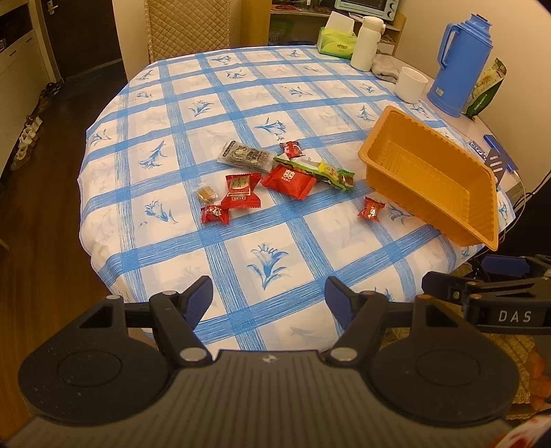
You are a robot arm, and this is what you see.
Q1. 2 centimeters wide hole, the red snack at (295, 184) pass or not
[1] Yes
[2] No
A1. 2

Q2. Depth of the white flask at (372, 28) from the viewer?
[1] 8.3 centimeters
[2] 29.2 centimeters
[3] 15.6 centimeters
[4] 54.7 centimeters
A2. 4

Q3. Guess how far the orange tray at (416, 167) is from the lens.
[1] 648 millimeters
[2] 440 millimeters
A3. 2

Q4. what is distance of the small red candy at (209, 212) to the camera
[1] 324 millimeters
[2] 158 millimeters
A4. 1

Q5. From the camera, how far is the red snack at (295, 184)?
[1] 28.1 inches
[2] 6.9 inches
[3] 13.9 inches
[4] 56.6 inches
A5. 3

